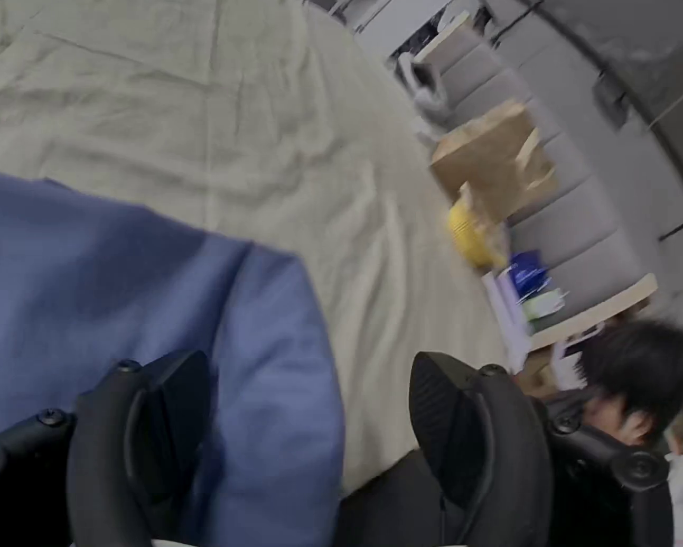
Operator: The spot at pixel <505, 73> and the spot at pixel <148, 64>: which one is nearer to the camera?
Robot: The spot at pixel <148, 64>
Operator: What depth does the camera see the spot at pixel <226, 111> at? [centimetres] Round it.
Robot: 24 cm
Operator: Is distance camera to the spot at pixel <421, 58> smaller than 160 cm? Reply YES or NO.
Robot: YES
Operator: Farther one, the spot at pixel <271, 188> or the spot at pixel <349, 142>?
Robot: The spot at pixel <349, 142>
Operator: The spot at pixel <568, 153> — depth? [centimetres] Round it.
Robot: 66 cm
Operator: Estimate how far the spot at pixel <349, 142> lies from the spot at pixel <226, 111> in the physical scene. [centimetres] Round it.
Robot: 19 cm
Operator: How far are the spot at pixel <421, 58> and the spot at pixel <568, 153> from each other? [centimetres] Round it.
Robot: 71 cm
